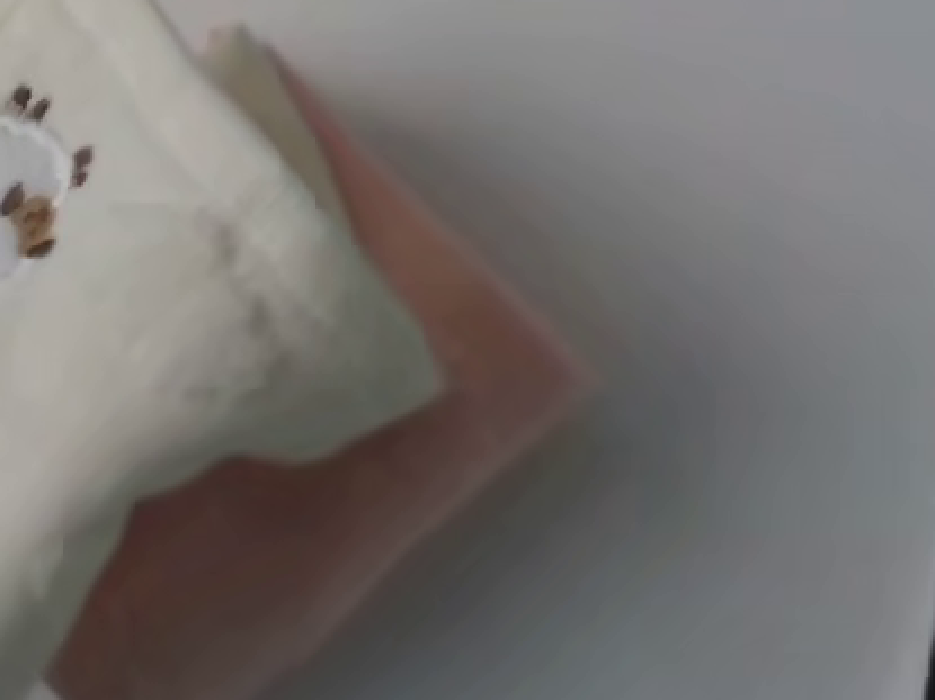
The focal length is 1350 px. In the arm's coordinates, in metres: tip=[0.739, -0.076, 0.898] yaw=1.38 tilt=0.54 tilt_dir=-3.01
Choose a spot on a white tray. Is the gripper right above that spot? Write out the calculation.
White tray: pixel (724, 73)
Spot straight below the gripper: (522, 452)
Gap right in the picture ≈ 0.046 m
Gap up in the picture ≈ 0.084 m
Picture right, in the arm's axes = (cos(yaw), sin(yaw)) = (cos(1.38), sin(1.38)) = (0.190, 0.982)
Picture up, in the arm's axes = (-sin(yaw), cos(yaw)) = (-0.982, 0.190)
Move = gap right · picture right + gap up · picture up = 0.046 · (0.190, 0.982) + 0.084 · (-0.982, 0.190) = (-0.074, 0.061) m
New position = tip + move = (0.739, -0.076) + (-0.074, 0.061) = (0.665, -0.015) m
Length of the move = √((-0.074)² + 0.061²) = 0.096 m
Lined up (within 0.02 m)? 0.096 ≥ 0.02, so no
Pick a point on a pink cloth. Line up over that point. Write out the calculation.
Pink cloth: pixel (239, 570)
Spot straight below the gripper: (522, 452)
Gap right in the picture ≈ -0.057 m
Gap up in the picture ≈ -0.022 m
Picture right, in the arm's axes = (cos(yaw), sin(yaw)) = (cos(1.38), sin(1.38)) = (0.190, 0.982)
Picture up, in the arm's axes = (-sin(yaw), cos(yaw)) = (-0.982, 0.190)
Move = gap right · picture right + gap up · picture up = -0.057 · (0.190, 0.982) + (-0.022) · (-0.982, 0.190) = (0.011, -0.060) m
New position = tip + move = (0.739, -0.076) + (0.011, -0.060) = (0.750, -0.136) m
Length of the move = √(0.011² + (-0.060)²) = 0.061 m
Lined up already (within 0.02 m)? 0.061 ≥ 0.02, so no
